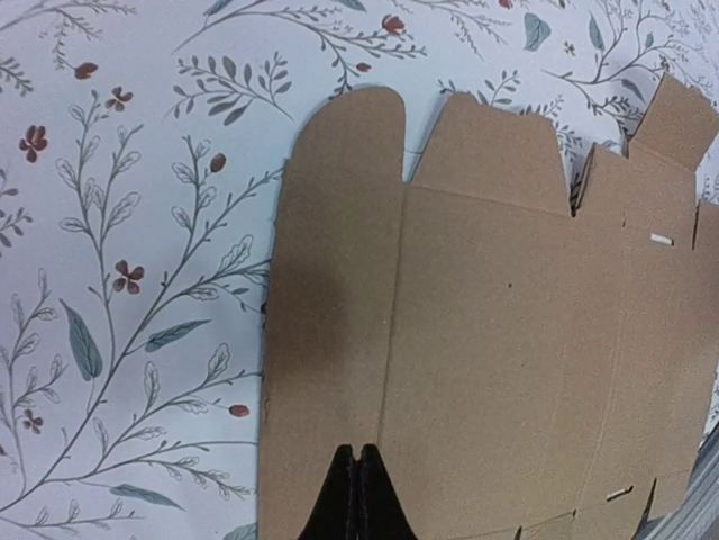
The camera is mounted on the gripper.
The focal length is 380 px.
Query: Compared with the spot at pixel (x=544, y=411), is the spot at pixel (x=64, y=251) farther from the camera? Reply YES or NO.
Result: NO
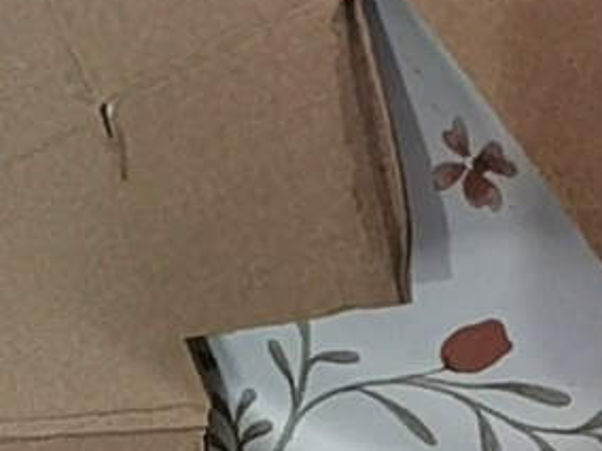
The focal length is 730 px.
Query: Compared with the spot at pixel (x=350, y=98), is the spot at pixel (x=109, y=397) farther from the camera? Reply YES or NO.
Result: YES
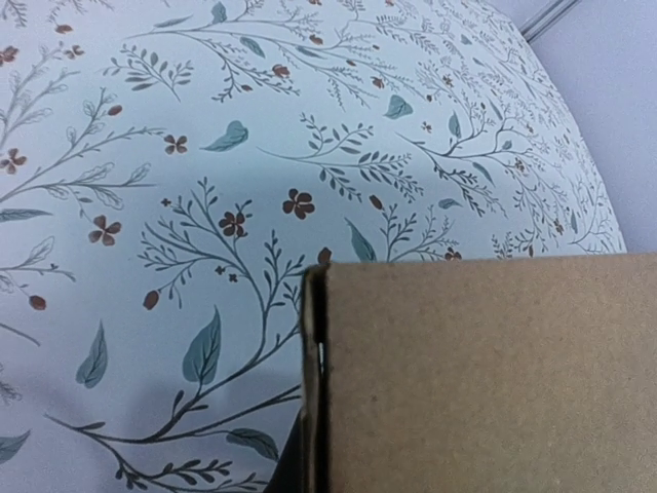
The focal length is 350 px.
Query: Compared with the spot at pixel (x=395, y=24), is the spot at pixel (x=317, y=106) farther from the camera? Reply YES or NO.
Result: NO
